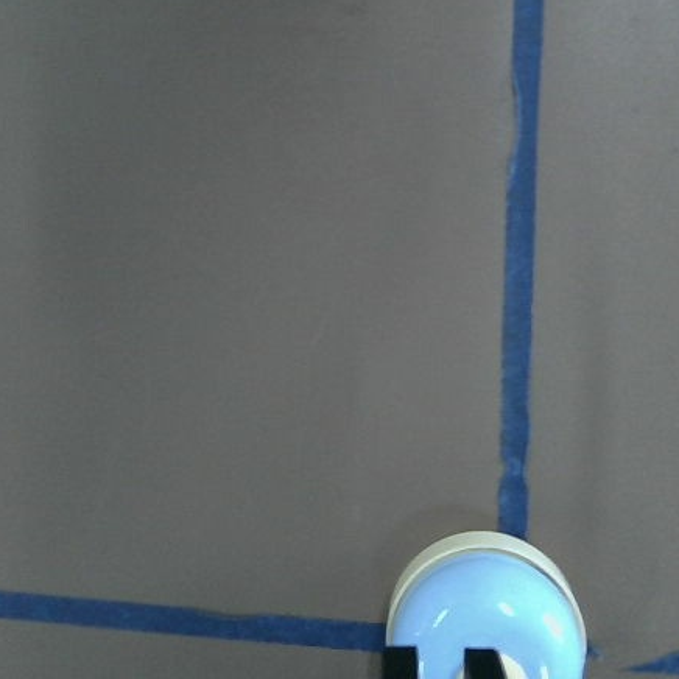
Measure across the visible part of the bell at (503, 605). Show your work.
Actual size ≈ 5.9 cm
Endpoints: (390, 605), (578, 605)
Apparent size = 578 - 390 = 188 px
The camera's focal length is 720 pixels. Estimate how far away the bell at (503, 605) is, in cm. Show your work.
Distance = focal length * actual size / apparent size = 720 * 5.9 / 188 = 22.6 cm
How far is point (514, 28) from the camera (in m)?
0.249
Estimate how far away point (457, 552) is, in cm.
23.3
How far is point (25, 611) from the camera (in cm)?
26.1
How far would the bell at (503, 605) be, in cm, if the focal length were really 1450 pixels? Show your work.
Distance = focal length * actual size / apparent size = 1450 * 5.9 / 188 = 45.5 cm
